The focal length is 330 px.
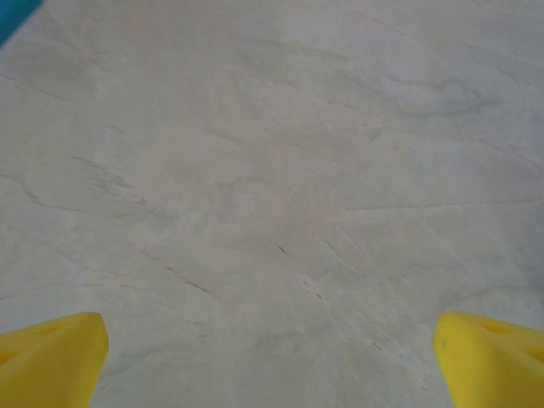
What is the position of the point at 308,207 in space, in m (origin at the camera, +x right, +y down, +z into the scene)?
(0.022, 0.001, 0.172)

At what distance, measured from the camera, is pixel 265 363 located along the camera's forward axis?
5.54 inches

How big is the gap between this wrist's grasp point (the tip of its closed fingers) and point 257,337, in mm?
57

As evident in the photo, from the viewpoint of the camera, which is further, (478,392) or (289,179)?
(289,179)

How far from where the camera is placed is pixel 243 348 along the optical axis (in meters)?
0.14

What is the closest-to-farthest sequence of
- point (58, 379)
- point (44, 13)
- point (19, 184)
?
point (58, 379) < point (19, 184) < point (44, 13)

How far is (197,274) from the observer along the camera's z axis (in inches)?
6.22

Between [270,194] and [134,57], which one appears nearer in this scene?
[270,194]

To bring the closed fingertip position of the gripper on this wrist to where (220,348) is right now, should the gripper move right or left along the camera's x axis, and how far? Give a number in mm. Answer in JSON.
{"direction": "left", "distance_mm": 21}

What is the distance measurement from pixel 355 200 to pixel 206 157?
8.5 cm

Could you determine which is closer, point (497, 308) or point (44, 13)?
point (497, 308)

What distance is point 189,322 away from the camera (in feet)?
0.49

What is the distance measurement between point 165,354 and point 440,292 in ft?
0.41

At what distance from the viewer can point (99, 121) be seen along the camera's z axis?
19.9 cm

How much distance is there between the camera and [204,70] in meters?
0.22

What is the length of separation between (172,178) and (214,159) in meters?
0.03

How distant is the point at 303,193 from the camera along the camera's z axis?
176mm

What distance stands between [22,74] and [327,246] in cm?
22.5

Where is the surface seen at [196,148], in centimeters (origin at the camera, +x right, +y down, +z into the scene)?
(-4.0, -3.2, 18.9)

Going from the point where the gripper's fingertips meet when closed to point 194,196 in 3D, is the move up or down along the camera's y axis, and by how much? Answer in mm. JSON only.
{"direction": "up", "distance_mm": 40}

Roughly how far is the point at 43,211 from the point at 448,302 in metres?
0.20

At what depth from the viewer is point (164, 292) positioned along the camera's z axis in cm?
15.4

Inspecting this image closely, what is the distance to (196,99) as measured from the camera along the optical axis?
0.675 ft

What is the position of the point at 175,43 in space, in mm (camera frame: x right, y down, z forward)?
(-63, -111, 228)

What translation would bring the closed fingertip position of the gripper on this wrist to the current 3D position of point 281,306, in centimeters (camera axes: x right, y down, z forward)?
(0.6, 1.1, 5.8)

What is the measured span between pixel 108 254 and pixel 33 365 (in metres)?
0.10

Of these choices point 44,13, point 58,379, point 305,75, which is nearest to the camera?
point 58,379
